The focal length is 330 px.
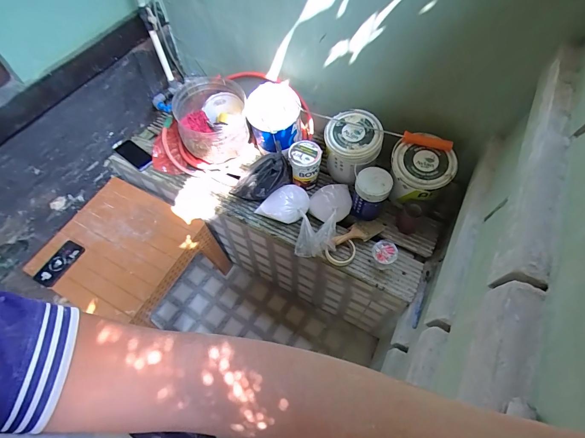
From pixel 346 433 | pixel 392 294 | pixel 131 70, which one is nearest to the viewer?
pixel 346 433

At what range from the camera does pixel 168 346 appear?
0.810 feet

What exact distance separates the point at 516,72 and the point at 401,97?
0.30m

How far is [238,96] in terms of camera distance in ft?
3.73

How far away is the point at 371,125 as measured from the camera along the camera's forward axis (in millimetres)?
1042

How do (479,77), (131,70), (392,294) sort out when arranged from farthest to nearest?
(131,70), (392,294), (479,77)

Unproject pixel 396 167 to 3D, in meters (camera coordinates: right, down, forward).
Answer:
(0.311, -0.154, 0.981)

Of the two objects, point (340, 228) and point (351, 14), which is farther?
point (340, 228)

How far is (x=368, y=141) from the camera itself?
3.313 ft

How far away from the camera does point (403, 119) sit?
1.04m

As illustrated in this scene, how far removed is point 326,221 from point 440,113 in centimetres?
46.3

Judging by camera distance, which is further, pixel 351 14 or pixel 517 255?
pixel 351 14

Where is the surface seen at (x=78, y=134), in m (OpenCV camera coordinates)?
(-0.712, -0.281, 1.091)

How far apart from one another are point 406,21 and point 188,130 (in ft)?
2.28

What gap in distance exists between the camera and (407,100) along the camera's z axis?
0.99 meters

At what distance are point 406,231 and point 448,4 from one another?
2.040ft

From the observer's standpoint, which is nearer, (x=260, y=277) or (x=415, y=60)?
(x=415, y=60)

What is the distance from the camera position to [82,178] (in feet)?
3.88

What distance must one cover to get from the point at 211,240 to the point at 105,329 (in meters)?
1.09

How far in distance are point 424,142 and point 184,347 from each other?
0.92m

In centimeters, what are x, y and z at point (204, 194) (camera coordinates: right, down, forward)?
(-31.7, -8.8, 117.2)

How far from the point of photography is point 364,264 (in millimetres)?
1042

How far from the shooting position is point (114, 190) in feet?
4.13
